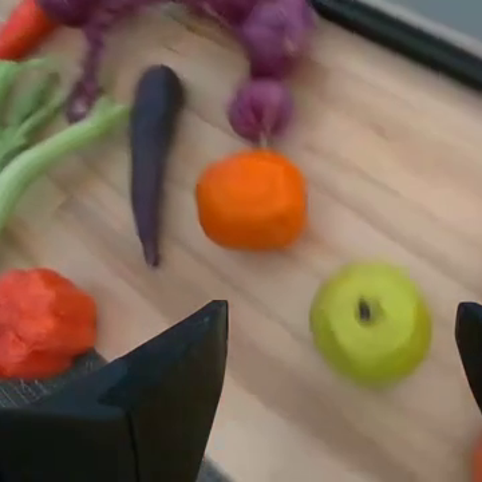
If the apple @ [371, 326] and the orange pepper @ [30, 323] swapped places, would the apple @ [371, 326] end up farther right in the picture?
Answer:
No
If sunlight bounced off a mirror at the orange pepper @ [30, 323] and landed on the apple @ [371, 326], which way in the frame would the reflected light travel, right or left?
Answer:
Right
